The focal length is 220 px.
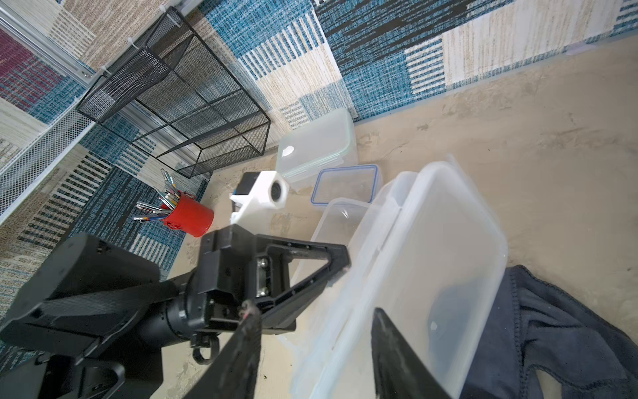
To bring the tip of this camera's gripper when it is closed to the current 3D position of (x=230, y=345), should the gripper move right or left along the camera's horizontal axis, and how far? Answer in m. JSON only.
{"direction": "left", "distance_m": 0.029}

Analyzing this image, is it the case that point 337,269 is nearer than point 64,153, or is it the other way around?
point 337,269

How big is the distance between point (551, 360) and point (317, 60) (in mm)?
598

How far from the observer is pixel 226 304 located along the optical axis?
178 mm

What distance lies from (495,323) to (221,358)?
1.079ft

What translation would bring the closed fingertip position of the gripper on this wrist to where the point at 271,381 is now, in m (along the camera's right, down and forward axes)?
(-0.075, 0.243, 0.287)

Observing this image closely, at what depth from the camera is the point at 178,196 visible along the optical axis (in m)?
0.64

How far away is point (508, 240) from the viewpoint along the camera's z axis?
0.32 metres

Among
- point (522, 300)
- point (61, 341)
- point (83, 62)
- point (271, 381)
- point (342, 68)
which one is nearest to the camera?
point (61, 341)

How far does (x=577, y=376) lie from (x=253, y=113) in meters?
0.72

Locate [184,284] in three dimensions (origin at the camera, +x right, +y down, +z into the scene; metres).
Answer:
(-0.112, 0.069, 0.191)

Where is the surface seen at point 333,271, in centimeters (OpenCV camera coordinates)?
(1.4, 5.7, 18.4)

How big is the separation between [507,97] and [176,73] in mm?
746

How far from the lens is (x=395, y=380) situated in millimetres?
65

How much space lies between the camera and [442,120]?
47.4 centimetres

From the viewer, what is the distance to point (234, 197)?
22.4 centimetres

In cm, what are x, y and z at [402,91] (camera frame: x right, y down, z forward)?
(21.5, -24.4, 55.3)

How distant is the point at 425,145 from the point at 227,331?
0.46 metres

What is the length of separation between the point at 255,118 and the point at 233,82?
10.1cm

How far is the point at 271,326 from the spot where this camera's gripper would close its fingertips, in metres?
0.10

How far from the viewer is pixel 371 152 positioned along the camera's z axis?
1.728ft

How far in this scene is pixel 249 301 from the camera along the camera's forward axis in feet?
0.58

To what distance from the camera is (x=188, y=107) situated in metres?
0.69

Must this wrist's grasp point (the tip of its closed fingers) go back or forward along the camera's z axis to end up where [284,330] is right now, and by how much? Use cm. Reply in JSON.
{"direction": "forward", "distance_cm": 9.3}

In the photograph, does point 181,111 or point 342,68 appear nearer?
point 342,68

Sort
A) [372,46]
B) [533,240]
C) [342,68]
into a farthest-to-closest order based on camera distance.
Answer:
[342,68] → [372,46] → [533,240]

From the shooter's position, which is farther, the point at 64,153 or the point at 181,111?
the point at 181,111
